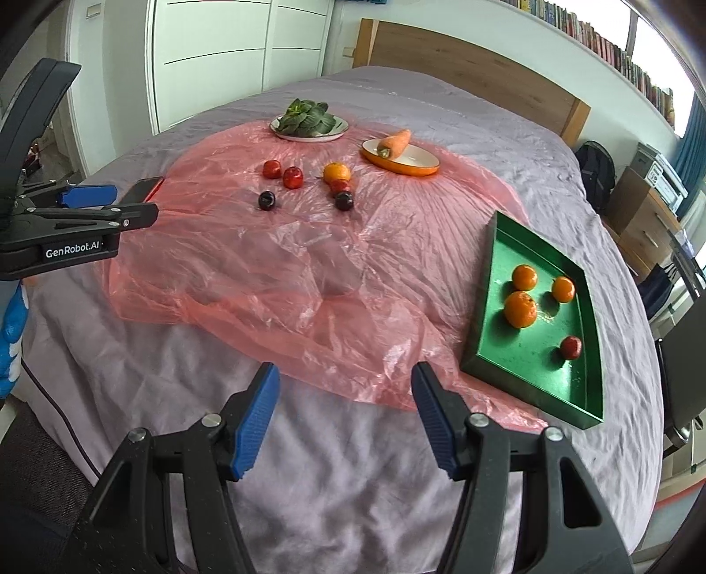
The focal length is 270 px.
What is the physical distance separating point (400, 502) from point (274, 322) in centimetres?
19.3

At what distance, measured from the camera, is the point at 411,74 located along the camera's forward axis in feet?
3.637

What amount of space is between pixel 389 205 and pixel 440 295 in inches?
6.45

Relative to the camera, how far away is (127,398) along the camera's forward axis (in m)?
0.178

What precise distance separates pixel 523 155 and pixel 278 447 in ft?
4.016

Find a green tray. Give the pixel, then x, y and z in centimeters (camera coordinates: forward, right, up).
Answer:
(536,349), at (27.4, 24.0, -6.6)

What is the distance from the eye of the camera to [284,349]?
0.706ft

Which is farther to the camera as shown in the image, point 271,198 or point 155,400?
point 271,198

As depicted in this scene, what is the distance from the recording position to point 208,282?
0.265 metres

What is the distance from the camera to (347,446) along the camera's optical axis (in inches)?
7.74

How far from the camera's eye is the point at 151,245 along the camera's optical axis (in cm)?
28.8

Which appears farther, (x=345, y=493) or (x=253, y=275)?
(x=253, y=275)

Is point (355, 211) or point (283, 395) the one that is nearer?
point (283, 395)

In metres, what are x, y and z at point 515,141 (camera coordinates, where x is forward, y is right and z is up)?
(0.897, 0.769, 0.695)

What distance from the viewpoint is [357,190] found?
40.5 cm

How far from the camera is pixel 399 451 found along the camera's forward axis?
196 millimetres

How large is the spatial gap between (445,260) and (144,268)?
38.0cm

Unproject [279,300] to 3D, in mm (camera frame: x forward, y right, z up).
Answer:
(261, -64, -4)
